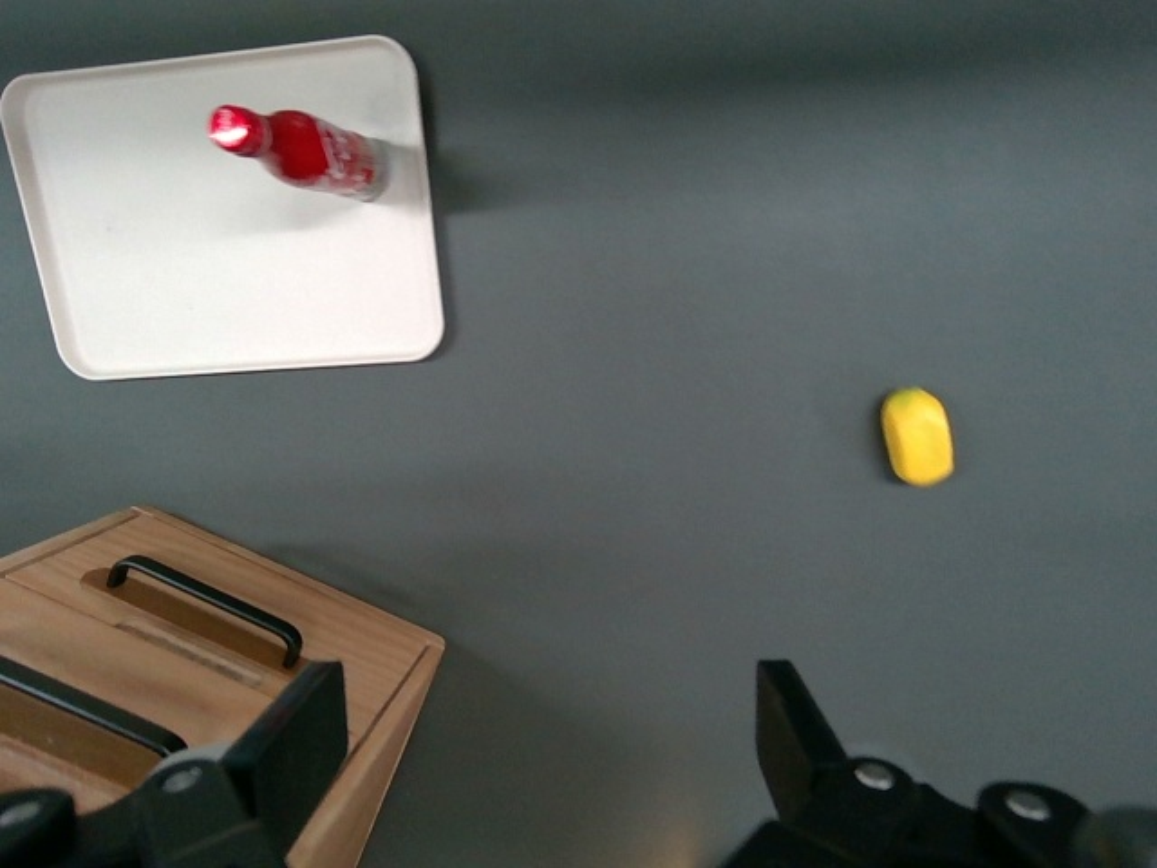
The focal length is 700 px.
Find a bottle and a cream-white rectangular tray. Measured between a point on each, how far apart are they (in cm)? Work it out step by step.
Bottle: at (315, 154), depth: about 47.0 cm
Cream-white rectangular tray: at (183, 263), depth: about 62.7 cm
Difference in the image plane: about 18.5 cm
Depth difference = 62.7 - 47.0 = 15.7 cm
Distance = sqrt(difference in the image plane^2 + depth difference^2) = sqrt(18.5^2 + 15.7^2) = 24.3 cm
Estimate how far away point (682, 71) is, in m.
0.55
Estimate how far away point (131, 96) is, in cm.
59.9
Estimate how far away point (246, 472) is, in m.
0.67
